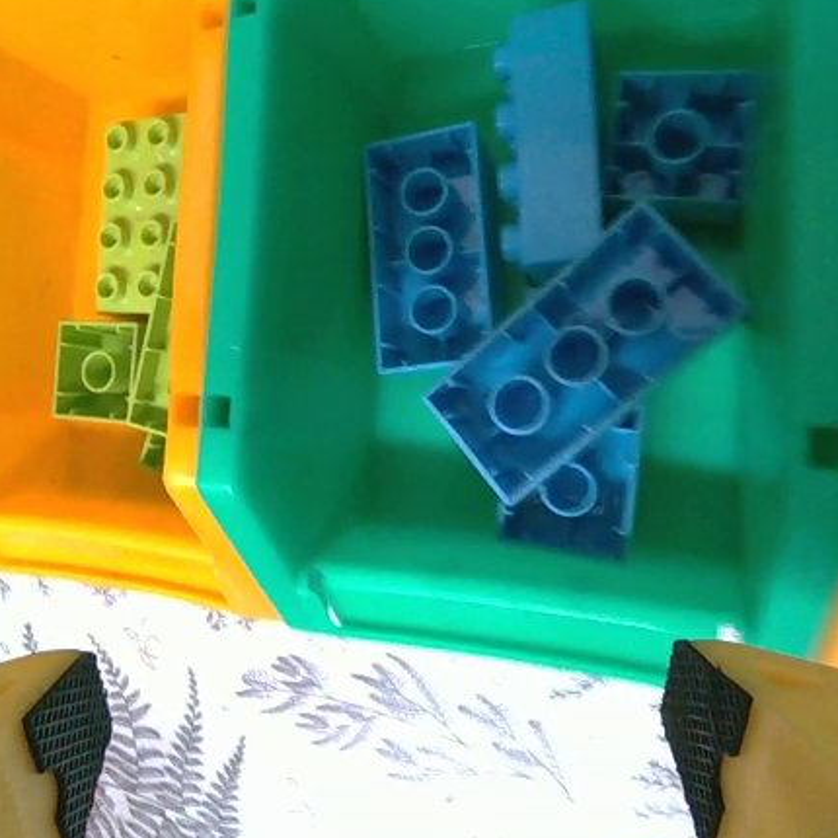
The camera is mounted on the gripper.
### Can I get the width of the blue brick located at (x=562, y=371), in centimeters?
~3.1 centimeters

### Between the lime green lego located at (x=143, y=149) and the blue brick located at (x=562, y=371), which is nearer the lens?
the blue brick

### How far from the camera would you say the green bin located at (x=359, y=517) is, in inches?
~8.5 inches

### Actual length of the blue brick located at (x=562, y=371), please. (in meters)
~0.063 meters

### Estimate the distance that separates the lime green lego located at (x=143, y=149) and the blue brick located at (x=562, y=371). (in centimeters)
~15.7 centimeters

